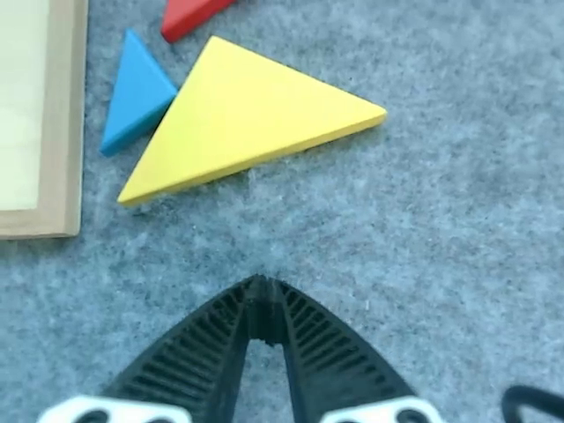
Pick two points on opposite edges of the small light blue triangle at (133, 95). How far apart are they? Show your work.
True size ≈ 2.0 cm
Edge pixels: (113, 91), (169, 103)
Size in pixels = √((169 − 113)² + (103 − 91)²) = 57 px
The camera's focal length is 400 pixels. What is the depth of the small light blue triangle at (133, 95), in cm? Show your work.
Depth = focal length × true size / size in pixels = 400 × 2.0 / 57 = 14.0 cm
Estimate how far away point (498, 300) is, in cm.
12.8
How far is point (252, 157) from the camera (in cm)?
12.9
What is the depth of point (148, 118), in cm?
13.8
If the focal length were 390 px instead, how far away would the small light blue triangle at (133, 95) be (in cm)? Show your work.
Depth = focal length × true size / size in pixels = 390 × 2.0 / 57 = 13.7 cm
